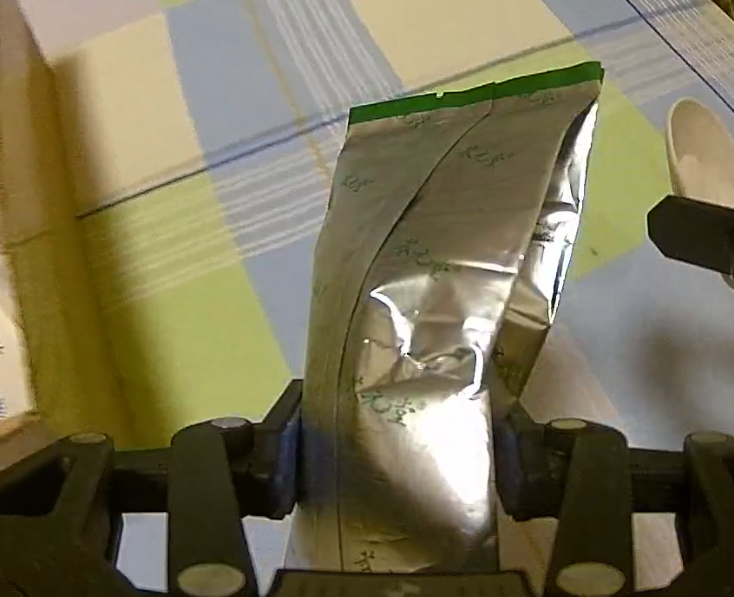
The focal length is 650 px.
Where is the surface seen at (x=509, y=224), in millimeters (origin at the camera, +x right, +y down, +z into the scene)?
(25, -13, 112)

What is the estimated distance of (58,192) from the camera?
1.135ft

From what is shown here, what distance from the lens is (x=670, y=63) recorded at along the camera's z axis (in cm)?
43.7

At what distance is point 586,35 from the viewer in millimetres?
450

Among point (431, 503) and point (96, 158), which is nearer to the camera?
point (431, 503)

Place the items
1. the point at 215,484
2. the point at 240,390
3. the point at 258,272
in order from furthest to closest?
the point at 258,272 > the point at 240,390 > the point at 215,484

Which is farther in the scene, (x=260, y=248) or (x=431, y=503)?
(x=260, y=248)

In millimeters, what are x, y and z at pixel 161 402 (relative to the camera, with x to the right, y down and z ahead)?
(-110, 57, 332)

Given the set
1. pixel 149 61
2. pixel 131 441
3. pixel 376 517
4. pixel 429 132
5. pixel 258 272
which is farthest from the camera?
pixel 149 61

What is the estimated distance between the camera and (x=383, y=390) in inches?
4.22

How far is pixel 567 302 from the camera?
0.352m

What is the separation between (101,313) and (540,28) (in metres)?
0.373

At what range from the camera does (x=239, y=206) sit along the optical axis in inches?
15.25

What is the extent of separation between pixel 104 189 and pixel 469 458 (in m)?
0.360

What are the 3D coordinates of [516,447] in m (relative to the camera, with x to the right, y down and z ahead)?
(0.025, 0.025, 0.105)

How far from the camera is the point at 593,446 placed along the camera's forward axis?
0.304 ft

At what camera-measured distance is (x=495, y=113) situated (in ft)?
0.430

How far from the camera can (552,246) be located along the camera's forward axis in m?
0.115

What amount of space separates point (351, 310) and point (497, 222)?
0.099ft

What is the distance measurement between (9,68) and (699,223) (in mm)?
340

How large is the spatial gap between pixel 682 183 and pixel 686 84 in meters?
0.328

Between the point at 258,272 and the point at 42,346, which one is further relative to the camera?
the point at 258,272

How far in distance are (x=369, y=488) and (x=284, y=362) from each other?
0.792 ft
